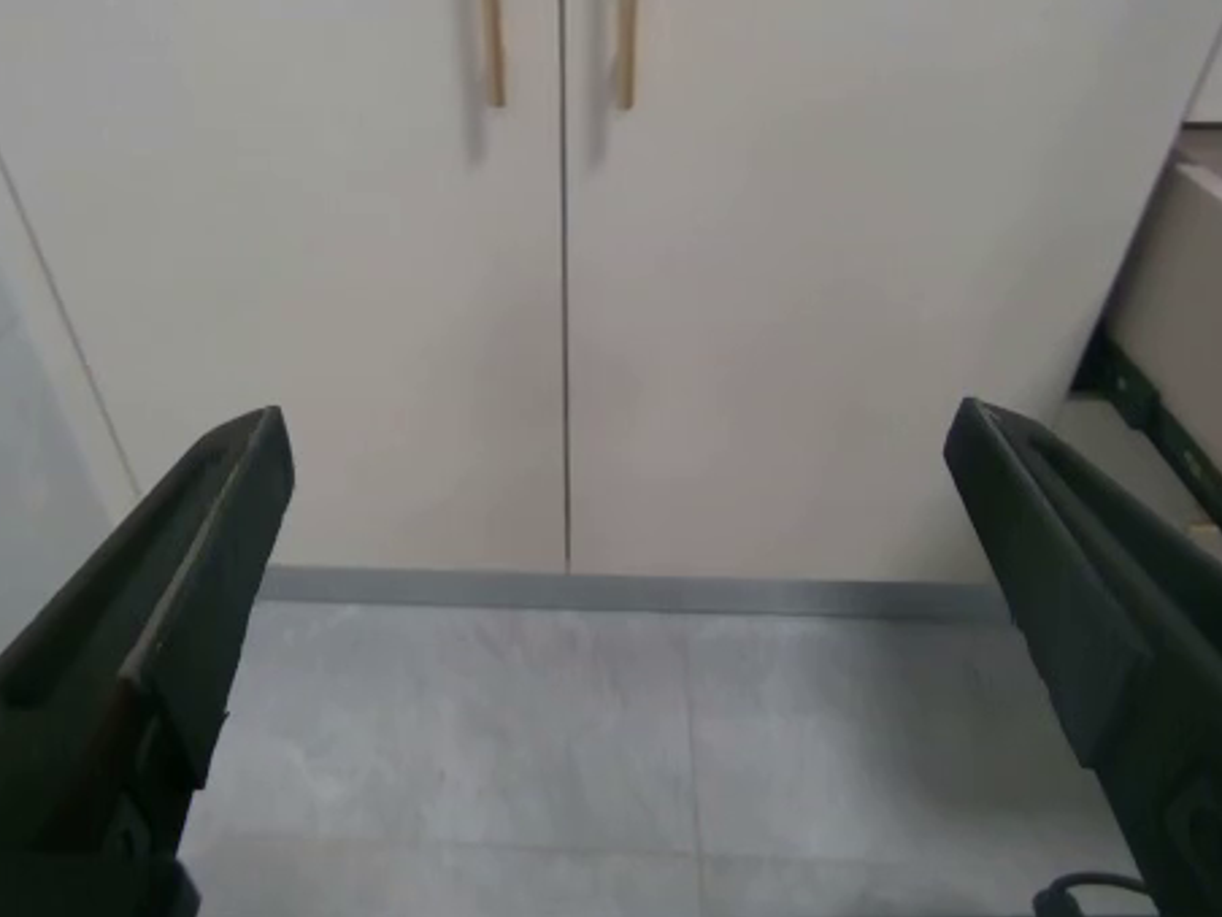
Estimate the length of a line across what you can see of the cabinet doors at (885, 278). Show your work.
Real span ≈ 41.8 cm
Edge pixels: (569, 278), (1109, 278)
Span in the image = 1109 − 569 = 540 px
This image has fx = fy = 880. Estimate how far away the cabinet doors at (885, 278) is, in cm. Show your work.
Distance from the camera = focal length × real span ÷ span in the image = 880 × 41.8 ÷ 540 = 68.1 cm
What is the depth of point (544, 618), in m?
1.022
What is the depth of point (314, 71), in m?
0.597
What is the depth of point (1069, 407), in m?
0.749
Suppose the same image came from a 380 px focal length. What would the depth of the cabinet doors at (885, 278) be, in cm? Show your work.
Distance from the camera = focal length × real span ÷ span in the image = 380 × 41.8 ÷ 540 = 29.4 cm
